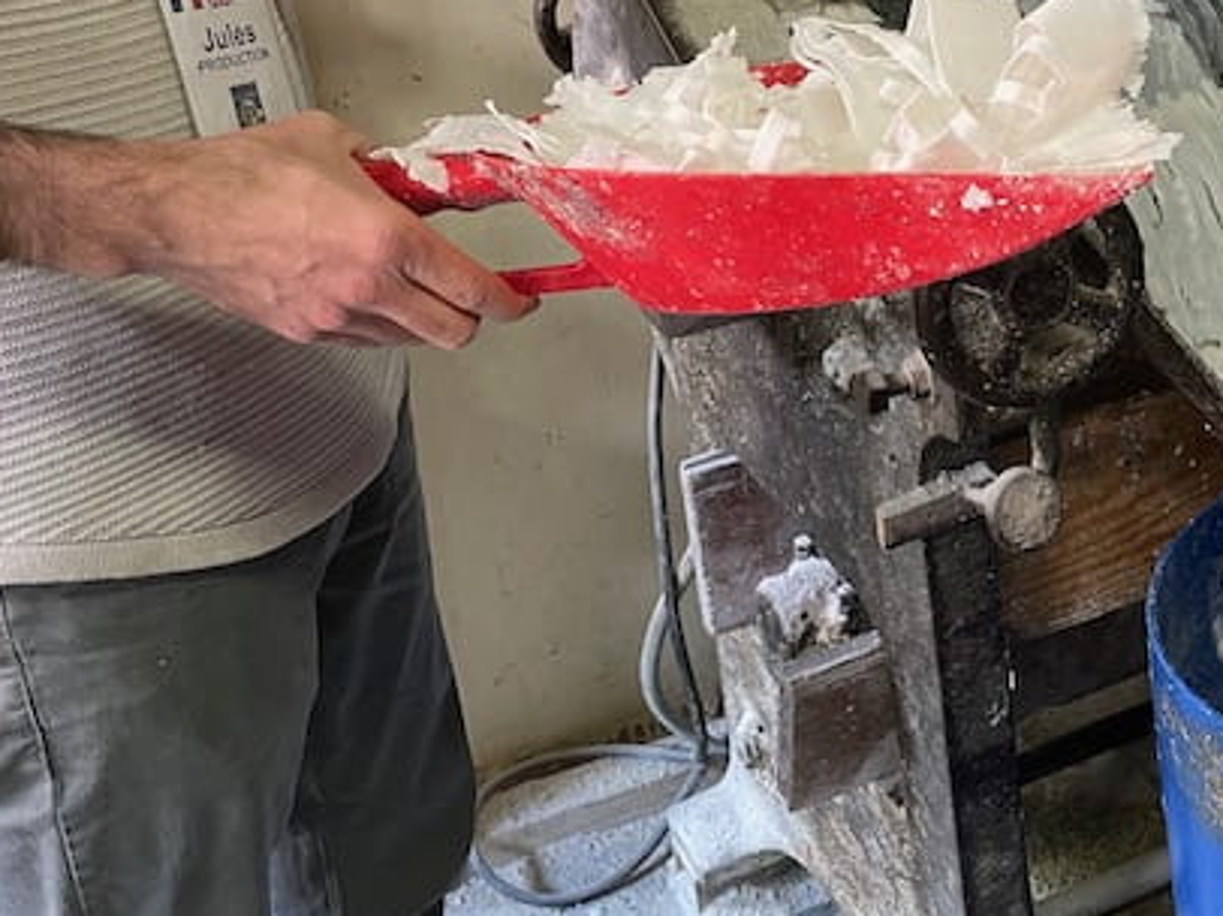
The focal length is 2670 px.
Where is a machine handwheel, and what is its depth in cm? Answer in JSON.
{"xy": [1034, 314], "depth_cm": 127.4}
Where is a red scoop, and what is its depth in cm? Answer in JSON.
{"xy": [763, 227], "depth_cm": 114.2}
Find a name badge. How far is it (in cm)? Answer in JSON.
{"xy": [227, 40], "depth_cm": 132.3}
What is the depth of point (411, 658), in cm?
155.5
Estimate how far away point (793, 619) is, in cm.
153.7
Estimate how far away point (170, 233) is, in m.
1.158
